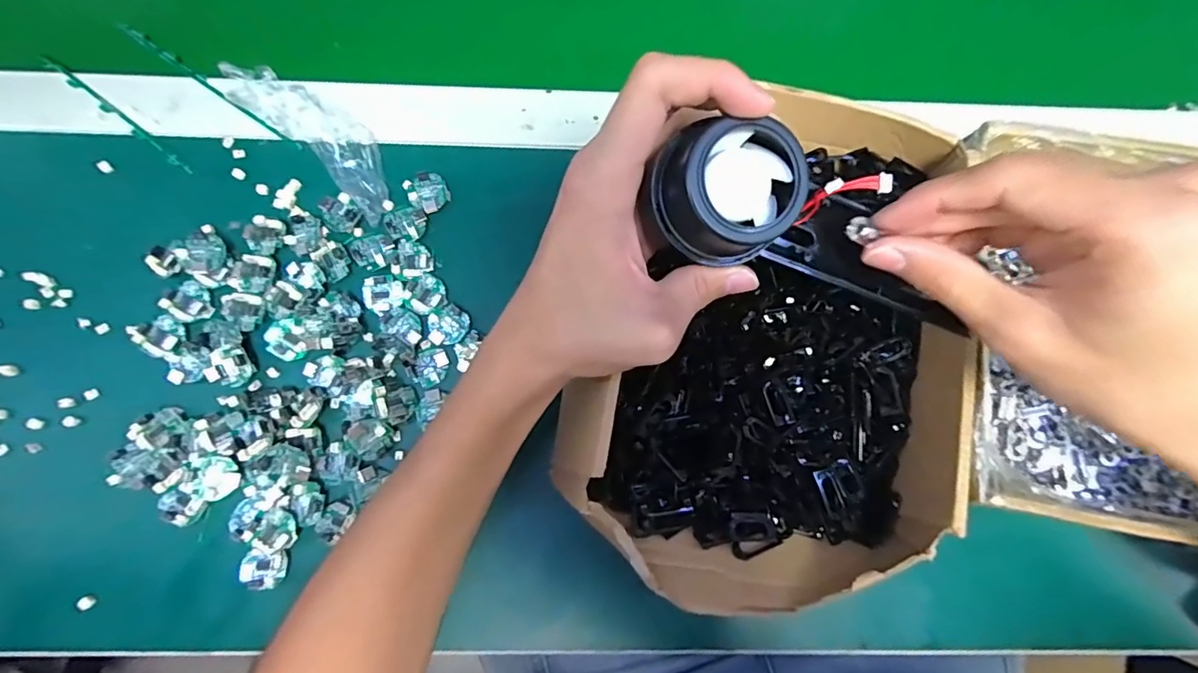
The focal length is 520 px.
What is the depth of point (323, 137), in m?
0.31
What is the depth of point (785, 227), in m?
0.19
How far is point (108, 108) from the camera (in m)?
0.32
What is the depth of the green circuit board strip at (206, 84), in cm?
33.0
